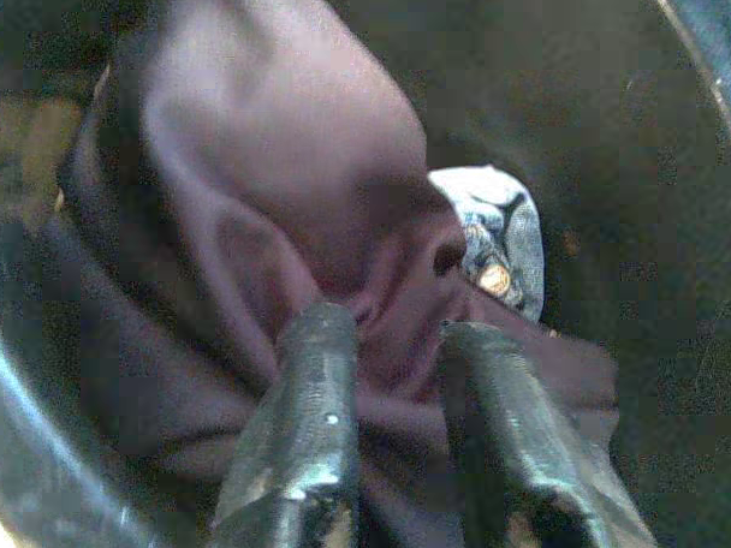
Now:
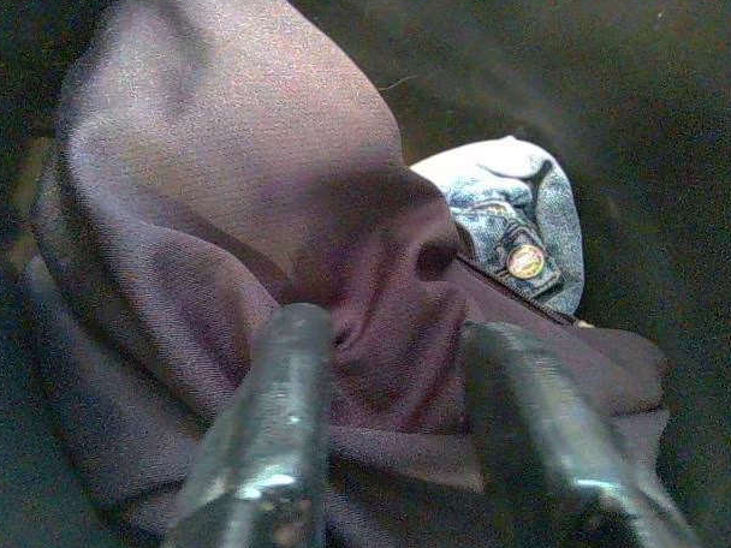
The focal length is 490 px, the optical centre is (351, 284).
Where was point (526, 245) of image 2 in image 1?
[495, 266]
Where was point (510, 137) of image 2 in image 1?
[490, 167]
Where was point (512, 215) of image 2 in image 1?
[486, 238]
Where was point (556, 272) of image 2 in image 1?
[519, 292]
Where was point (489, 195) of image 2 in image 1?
[470, 216]
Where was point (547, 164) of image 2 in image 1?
[520, 196]
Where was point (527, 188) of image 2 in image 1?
[500, 215]
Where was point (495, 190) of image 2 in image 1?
[475, 213]
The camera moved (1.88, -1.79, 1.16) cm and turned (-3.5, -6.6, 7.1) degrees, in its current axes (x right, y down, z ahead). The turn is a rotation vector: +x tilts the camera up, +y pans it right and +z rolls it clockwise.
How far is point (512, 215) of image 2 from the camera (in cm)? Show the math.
In image 1: (486, 238)
Lens distortion: small
Corrected for the turn = (486, 238) rotated by (3.5, 6.6, -7.1) degrees = (541, 184)
Parallax in y = 184 - 215 = -31 px
Pixels from centre = 184 - 284 = -100 px
Depth = (focal length · move down - pixels from centre · move ahead) / parallax = (490 · (-1.79) - (-100) · 1.16) / (-31) = (-877.1 - (-116)) / (-31) = -761.1 / (-31) = 24.6 cm
